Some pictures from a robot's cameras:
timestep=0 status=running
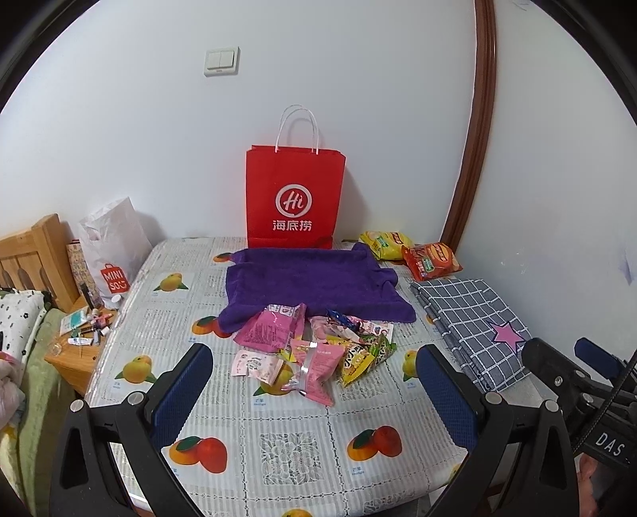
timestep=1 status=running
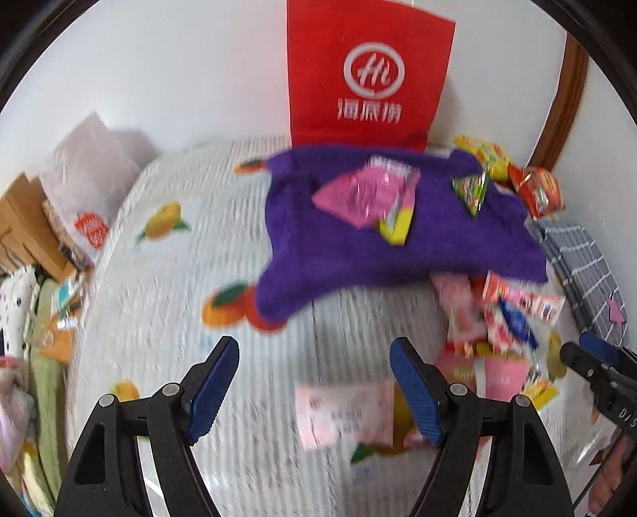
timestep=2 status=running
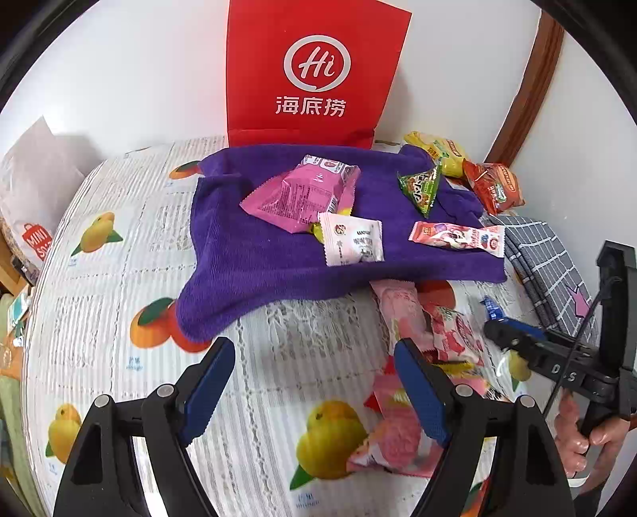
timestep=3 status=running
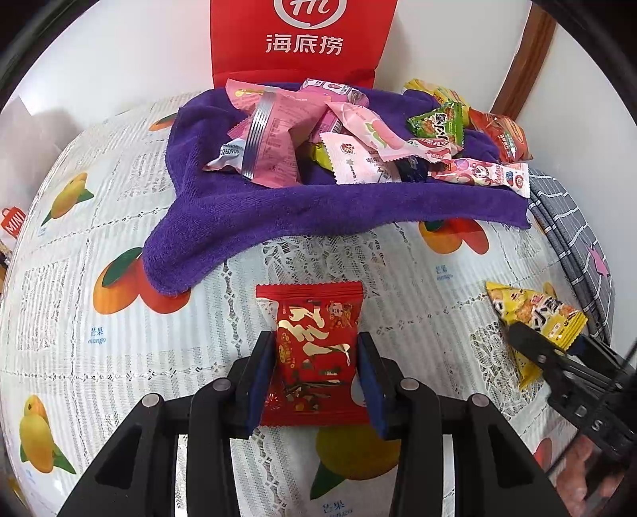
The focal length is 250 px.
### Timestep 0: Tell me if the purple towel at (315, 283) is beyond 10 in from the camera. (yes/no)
Yes

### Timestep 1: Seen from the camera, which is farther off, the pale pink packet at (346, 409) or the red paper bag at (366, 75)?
The red paper bag

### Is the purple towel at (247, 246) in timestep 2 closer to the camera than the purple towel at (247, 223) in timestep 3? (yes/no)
No

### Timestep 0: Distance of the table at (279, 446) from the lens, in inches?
Approx. 10.6 in

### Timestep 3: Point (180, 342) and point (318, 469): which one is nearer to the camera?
Point (318, 469)

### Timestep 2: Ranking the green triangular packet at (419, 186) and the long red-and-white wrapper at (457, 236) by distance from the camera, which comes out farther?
The green triangular packet

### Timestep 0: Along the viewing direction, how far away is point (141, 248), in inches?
Approx. 22.6 in

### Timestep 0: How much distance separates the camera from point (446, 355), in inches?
Approx. 16.6 in

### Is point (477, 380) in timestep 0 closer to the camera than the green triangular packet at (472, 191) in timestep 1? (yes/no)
No

